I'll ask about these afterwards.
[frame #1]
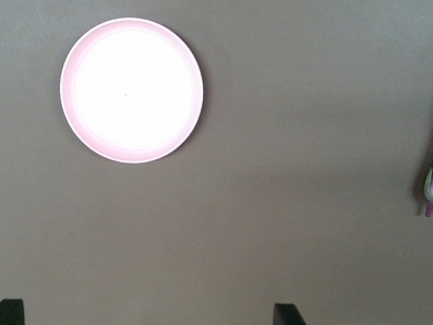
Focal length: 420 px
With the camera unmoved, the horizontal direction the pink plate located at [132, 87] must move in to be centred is right.
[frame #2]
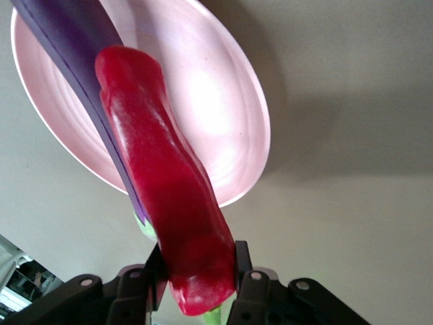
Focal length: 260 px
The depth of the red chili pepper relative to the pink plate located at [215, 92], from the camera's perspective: closer.
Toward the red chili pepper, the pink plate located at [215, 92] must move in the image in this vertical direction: down.
